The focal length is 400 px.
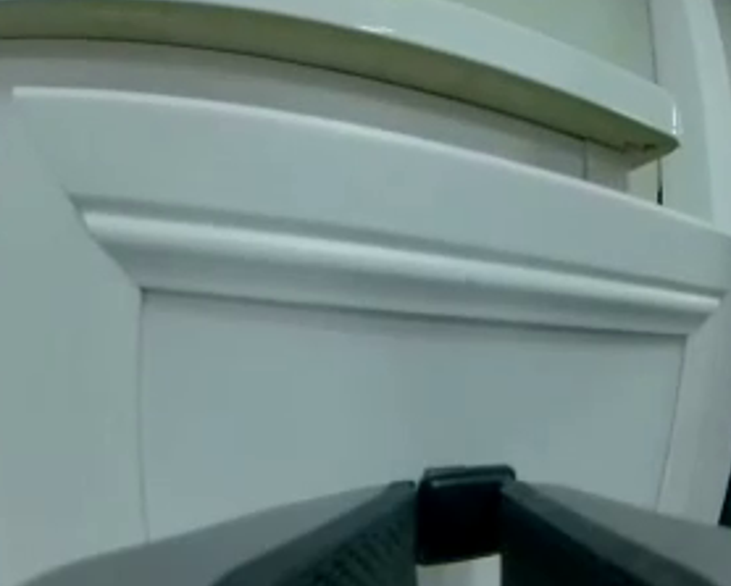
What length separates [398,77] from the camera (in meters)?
0.248

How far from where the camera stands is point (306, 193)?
0.121 m

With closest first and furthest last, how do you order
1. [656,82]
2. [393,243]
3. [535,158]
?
[393,243] < [535,158] < [656,82]

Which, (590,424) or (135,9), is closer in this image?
(590,424)

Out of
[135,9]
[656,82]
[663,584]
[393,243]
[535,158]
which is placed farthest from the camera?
[656,82]

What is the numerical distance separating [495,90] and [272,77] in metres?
0.148

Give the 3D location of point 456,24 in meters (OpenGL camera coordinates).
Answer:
(0.051, 0.172, -0.221)

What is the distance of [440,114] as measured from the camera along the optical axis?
0.838 feet

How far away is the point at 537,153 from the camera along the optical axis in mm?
265

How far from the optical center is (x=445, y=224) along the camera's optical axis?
123 mm

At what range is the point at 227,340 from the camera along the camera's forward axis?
125 millimetres

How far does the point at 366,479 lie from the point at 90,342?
10.0 cm

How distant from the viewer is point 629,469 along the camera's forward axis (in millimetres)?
130

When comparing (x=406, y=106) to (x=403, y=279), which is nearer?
(x=403, y=279)

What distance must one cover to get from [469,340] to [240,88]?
217mm

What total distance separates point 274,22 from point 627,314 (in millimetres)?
246

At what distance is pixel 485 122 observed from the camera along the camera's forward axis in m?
0.259

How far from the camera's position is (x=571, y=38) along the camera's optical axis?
3.391 ft

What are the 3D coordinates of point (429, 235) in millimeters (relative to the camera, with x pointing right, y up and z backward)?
(20, 18, -123)

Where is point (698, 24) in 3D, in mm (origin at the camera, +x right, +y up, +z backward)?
(1122, 987, -931)

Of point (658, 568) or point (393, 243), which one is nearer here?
point (658, 568)

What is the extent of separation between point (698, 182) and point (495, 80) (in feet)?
3.814

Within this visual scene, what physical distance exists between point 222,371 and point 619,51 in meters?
1.564
